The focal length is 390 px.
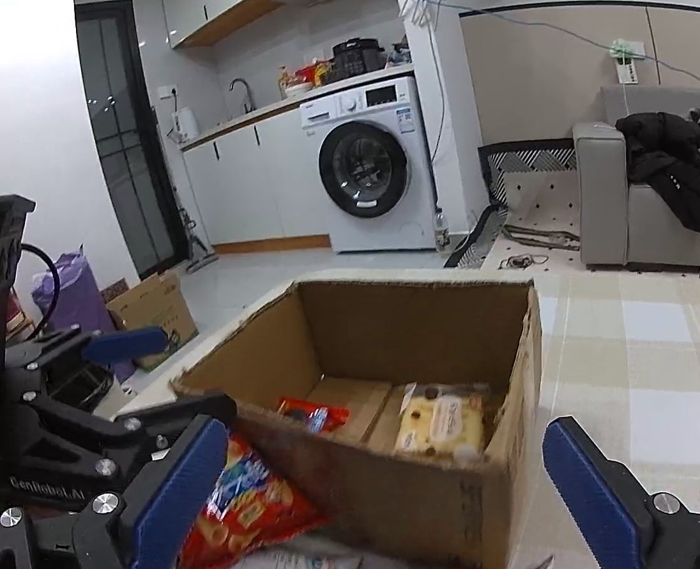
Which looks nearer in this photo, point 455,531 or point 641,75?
point 455,531

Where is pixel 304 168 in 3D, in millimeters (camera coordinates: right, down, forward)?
(-321, -808, 2646)

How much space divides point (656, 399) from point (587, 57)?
2.91 metres

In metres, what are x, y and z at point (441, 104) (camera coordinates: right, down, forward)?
(0.454, -0.946, 1.856)

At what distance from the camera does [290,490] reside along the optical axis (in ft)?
0.66

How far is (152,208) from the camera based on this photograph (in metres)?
3.19

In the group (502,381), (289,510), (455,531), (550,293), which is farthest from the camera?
(550,293)

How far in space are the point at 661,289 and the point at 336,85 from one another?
7.173 ft

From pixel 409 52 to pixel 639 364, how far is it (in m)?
2.15

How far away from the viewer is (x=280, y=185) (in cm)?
284.0

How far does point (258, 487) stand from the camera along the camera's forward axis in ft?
0.62

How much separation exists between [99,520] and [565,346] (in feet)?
1.38

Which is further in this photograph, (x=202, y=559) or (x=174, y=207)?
(x=174, y=207)

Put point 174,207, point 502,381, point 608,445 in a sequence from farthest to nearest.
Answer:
1. point 174,207
2. point 502,381
3. point 608,445

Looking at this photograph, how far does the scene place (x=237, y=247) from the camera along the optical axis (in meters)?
3.44

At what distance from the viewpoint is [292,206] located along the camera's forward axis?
288.8 cm

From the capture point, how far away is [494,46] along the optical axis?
2.39 metres

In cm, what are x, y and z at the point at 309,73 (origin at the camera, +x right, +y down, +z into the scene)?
(-34.3, -163.8, 273.1)

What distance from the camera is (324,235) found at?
2.87 metres

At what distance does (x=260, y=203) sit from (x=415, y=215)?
4.602 ft

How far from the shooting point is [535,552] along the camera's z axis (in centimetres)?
18.4

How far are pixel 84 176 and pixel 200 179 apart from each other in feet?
4.93

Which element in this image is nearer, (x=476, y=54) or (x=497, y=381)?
(x=497, y=381)
